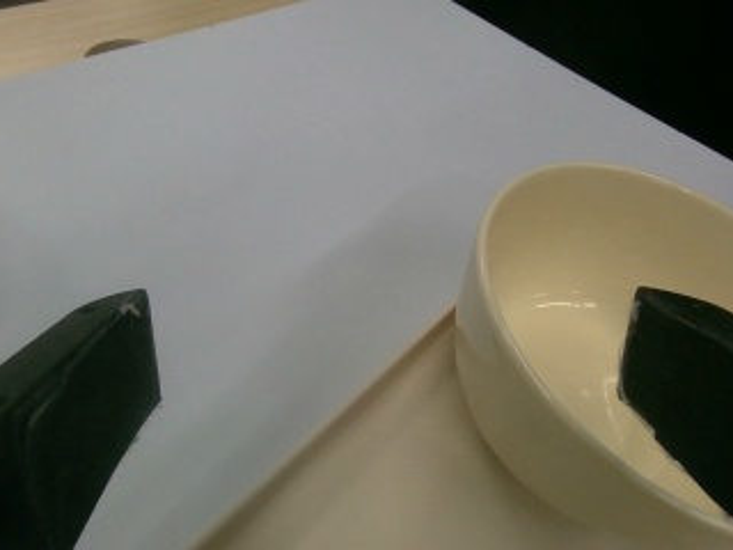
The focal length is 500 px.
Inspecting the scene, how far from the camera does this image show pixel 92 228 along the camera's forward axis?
0.608 ft

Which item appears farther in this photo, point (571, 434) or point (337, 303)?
point (337, 303)

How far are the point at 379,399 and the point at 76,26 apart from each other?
30.1 centimetres

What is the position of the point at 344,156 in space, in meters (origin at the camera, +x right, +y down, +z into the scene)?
(-0.011, -0.059, 0.248)

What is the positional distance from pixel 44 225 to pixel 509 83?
29.1 cm

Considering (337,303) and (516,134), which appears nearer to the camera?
(337,303)

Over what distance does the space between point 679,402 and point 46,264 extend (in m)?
0.19

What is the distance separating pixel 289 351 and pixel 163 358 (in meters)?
0.04

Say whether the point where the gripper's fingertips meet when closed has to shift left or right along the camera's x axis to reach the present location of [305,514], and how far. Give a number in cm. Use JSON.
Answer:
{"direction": "left", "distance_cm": 2.1}

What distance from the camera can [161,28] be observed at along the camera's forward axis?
31.6cm

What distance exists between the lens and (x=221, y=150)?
229 mm

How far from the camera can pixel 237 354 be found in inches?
6.66

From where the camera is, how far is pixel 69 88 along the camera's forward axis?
23.0cm

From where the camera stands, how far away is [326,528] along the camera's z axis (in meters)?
0.14

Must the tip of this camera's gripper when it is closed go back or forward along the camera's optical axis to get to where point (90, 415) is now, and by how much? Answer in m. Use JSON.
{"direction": "back", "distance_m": 0.046}

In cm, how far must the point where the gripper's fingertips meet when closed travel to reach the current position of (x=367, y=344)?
7.4

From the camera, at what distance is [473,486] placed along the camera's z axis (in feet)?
0.52

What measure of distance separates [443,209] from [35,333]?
17.6cm

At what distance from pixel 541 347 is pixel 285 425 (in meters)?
0.11

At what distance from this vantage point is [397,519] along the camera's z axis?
0.15m

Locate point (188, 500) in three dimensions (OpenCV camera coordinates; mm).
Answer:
(-51, 64, 138)

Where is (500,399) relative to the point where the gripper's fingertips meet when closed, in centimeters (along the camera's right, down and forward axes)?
(3.0, 2.6, 1.7)

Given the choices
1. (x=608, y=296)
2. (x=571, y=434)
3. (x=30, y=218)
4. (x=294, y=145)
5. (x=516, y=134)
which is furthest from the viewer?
(x=516, y=134)

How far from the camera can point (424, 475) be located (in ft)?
0.51

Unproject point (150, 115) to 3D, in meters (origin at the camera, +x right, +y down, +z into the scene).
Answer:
(-0.104, -0.077, 0.231)

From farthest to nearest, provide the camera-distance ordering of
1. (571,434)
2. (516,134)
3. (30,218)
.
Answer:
(516,134) → (30,218) → (571,434)

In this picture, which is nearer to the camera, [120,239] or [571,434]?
[571,434]
